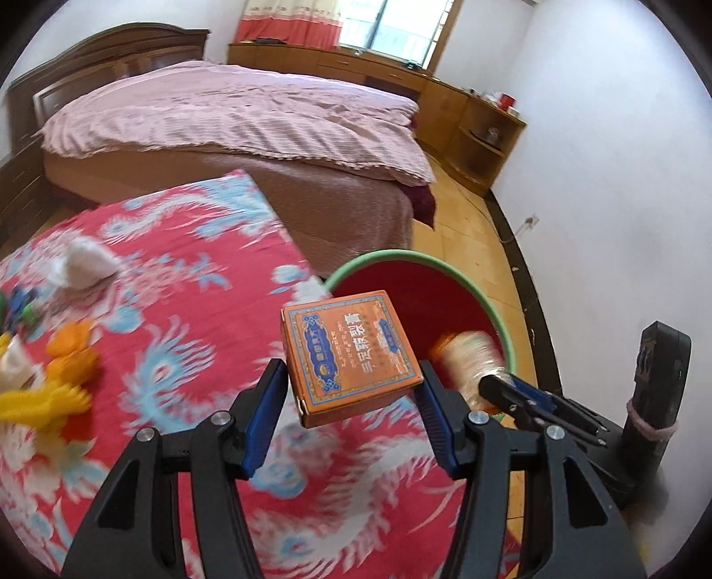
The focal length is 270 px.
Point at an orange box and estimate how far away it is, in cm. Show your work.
Location: (348, 351)
Edge pixels: (288, 370), (406, 337)
Apparent span = sqrt((406 - 288)^2 + (370 - 337)^2) = 123 px
Real span: about 5.0 cm
Depth = focal length * real span / apparent span = 270 * 5.0 / 123 = 11.0 cm
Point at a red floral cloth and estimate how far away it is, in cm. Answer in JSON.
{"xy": [178, 321], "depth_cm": 18.9}
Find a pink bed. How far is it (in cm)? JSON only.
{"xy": [232, 116], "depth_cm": 64.2}
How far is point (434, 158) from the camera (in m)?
2.41
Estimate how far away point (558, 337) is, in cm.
95.3
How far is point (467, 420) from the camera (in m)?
0.08
